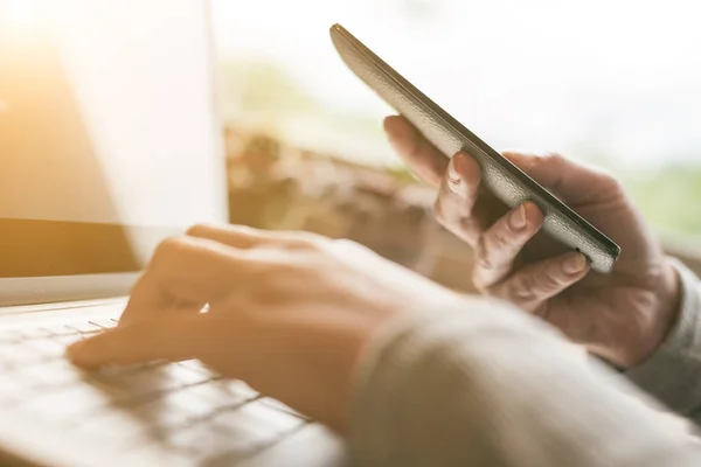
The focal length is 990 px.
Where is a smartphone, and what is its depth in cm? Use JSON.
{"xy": [478, 148], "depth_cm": 37.2}
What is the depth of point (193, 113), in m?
0.553
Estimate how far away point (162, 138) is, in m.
0.527
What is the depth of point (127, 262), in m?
0.497
